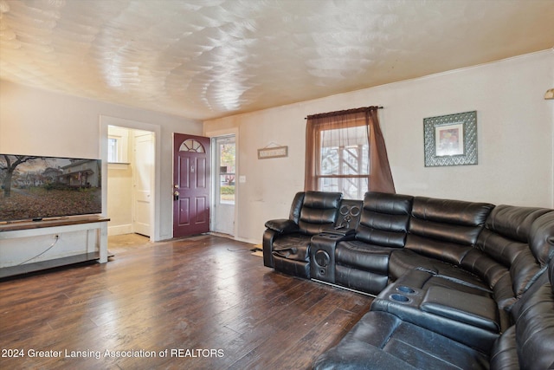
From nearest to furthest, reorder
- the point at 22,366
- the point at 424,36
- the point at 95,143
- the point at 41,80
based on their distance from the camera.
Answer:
1. the point at 22,366
2. the point at 424,36
3. the point at 41,80
4. the point at 95,143

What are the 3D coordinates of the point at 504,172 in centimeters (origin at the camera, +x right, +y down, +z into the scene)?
(236, -14, 271)

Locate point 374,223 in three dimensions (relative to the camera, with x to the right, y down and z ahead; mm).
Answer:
(1155, 462, 3086)

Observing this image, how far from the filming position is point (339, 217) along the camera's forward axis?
351 cm

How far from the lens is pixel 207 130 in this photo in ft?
18.6

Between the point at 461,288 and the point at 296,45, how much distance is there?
237cm

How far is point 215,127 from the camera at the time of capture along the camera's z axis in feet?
18.1

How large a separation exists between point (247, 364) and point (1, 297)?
2749 millimetres

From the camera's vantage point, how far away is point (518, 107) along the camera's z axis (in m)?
2.62

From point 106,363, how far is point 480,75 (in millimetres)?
4202

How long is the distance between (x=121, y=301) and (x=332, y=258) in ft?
7.16

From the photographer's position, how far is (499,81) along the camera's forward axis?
2.71m

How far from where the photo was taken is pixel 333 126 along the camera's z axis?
3.81m

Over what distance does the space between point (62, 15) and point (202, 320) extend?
2.62 meters

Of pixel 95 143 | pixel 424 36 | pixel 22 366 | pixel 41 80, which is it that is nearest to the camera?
pixel 22 366

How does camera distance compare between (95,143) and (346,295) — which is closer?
(346,295)

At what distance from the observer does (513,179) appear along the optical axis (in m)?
2.66

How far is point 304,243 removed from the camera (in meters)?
3.16

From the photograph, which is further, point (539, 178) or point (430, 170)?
point (430, 170)

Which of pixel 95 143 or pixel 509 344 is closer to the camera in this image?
pixel 509 344

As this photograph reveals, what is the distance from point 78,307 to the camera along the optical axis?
2414 mm

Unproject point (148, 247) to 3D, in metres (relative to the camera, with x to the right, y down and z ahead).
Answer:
(-2.25, 1.09, 4.55)

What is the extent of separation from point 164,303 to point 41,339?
0.87 metres
